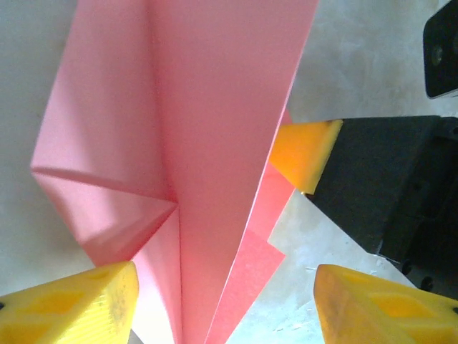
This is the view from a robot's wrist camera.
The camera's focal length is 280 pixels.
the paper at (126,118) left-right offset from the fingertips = left 3.8 cm
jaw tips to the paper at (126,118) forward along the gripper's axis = 3.5 cm
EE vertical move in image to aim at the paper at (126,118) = up
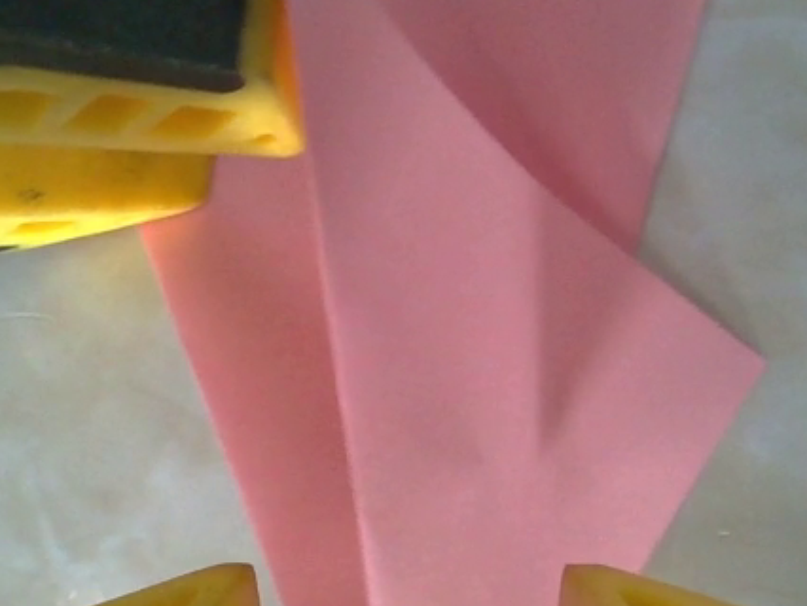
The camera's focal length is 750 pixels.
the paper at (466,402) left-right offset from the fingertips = right 0.9 cm
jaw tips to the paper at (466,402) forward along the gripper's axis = 3.4 cm
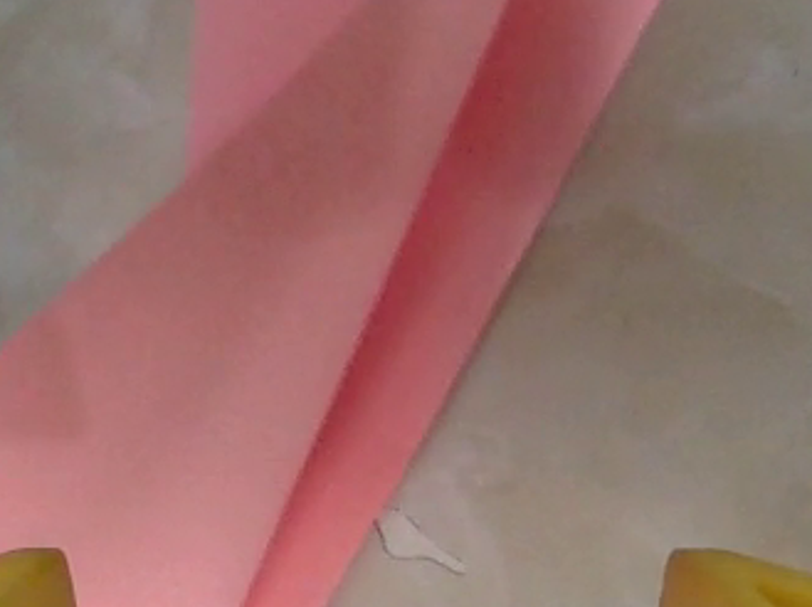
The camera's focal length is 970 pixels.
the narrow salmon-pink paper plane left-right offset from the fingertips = left 2.6 cm
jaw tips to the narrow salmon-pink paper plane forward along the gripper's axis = 6.2 cm
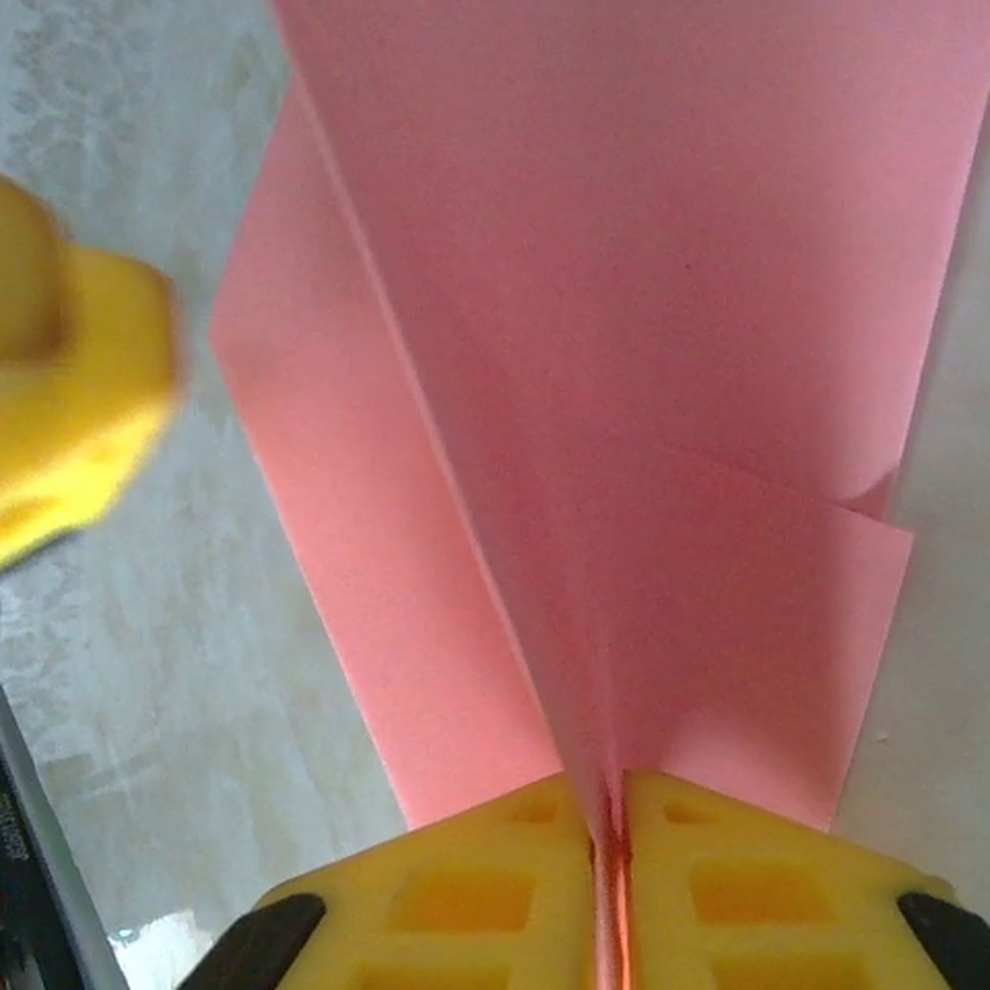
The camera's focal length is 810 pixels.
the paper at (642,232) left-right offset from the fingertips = right 0.4 cm
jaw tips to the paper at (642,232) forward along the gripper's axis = 4.1 cm
